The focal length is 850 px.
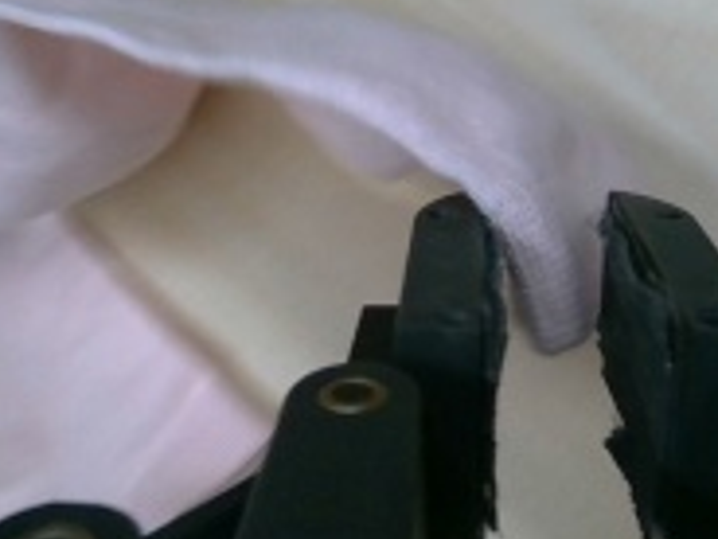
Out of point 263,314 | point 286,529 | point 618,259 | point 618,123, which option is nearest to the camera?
point 286,529

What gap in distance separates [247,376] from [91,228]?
0.054 meters

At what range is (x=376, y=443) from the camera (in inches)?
2.56

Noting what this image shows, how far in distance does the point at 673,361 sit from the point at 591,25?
12.7cm

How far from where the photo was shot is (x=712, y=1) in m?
0.172

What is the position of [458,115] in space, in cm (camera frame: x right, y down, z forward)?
(1.2, -1.8, 10.0)

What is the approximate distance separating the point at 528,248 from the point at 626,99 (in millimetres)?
94

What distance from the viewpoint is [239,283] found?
0.650ft

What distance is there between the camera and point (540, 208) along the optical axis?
9.6 cm

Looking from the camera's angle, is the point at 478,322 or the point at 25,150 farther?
the point at 25,150

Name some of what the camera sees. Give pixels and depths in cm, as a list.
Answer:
- ribbed cuff (552, 267): 9.9 cm

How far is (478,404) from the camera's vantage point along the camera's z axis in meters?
0.075

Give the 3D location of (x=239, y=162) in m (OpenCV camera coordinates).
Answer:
(-0.027, -0.025, 0.202)

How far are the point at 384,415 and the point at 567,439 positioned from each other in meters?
0.114

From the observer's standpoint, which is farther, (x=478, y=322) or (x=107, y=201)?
(x=107, y=201)

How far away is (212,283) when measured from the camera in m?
0.200

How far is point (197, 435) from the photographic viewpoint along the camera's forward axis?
192mm

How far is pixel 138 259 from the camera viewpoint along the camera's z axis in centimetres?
20.6
